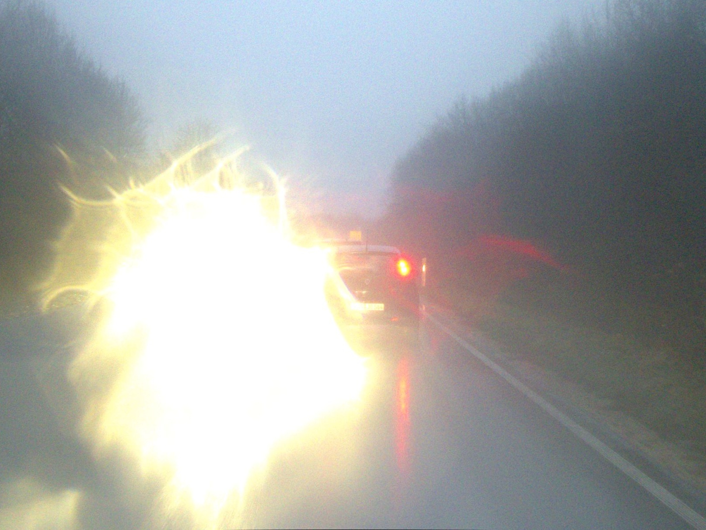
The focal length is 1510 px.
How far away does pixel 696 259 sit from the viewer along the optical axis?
110 feet

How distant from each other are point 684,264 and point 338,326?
13.2 meters

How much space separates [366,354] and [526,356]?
2857mm

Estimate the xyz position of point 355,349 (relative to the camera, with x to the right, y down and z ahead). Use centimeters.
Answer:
(4, 126, 2277)

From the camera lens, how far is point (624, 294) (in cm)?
4165

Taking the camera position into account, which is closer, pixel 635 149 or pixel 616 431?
pixel 616 431

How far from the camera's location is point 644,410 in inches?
541

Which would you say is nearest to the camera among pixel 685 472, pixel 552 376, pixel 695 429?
pixel 685 472

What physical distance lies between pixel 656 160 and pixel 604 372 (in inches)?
716

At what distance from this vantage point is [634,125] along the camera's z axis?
1364 inches

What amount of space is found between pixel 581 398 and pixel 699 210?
21.0 meters

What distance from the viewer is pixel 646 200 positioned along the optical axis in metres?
36.3

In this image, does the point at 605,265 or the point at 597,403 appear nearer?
the point at 597,403

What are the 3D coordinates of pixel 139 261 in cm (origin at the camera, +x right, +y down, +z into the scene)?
(-671, -11, 4758)

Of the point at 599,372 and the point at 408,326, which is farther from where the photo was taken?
the point at 408,326

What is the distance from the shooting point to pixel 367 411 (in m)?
22.7

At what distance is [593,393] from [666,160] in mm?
19741

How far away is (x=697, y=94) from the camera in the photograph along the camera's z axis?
118 ft

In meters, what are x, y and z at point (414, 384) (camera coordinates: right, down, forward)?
(0.93, 1.79, 22.69)

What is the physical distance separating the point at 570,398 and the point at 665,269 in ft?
64.2

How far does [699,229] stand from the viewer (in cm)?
3542

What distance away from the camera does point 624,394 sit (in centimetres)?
1539

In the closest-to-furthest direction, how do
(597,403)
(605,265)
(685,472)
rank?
(685,472)
(597,403)
(605,265)
